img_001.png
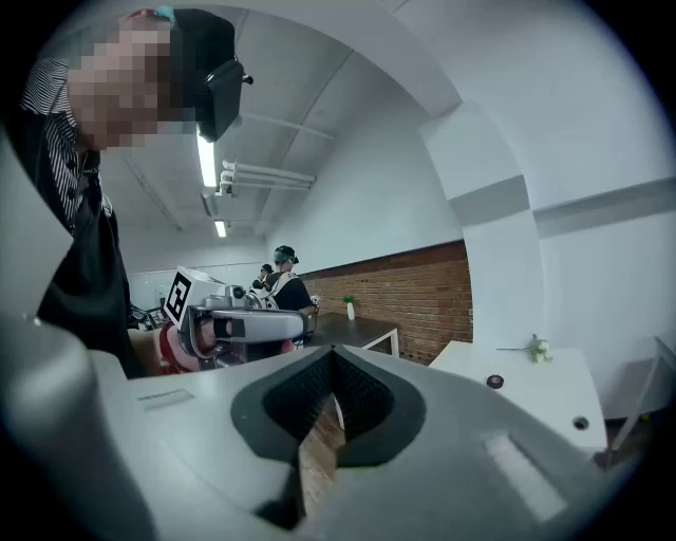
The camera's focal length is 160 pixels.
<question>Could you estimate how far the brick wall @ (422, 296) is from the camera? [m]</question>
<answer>around 1.20 metres</answer>
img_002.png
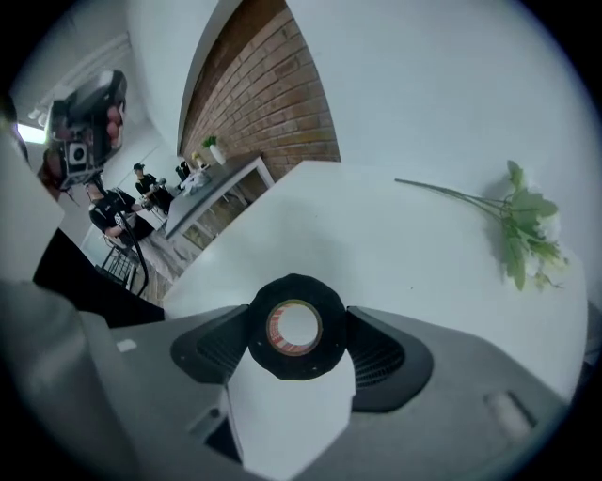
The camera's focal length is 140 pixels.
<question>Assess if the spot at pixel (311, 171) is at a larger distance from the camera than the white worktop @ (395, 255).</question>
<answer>yes</answer>
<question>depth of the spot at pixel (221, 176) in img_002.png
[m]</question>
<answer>around 0.89 metres</answer>
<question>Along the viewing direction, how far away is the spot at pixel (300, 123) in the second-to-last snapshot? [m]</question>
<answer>around 1.38 metres</answer>
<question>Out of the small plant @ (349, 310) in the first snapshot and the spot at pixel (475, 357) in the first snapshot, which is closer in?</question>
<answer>the spot at pixel (475, 357) in the first snapshot</answer>
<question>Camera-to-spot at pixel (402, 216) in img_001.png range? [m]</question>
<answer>around 1.11 metres</answer>
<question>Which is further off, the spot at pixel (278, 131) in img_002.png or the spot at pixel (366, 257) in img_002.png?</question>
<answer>the spot at pixel (278, 131) in img_002.png</answer>
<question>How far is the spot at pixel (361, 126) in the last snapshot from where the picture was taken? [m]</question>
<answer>around 0.24 metres</answer>
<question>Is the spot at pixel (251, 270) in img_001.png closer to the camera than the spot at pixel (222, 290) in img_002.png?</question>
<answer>no</answer>
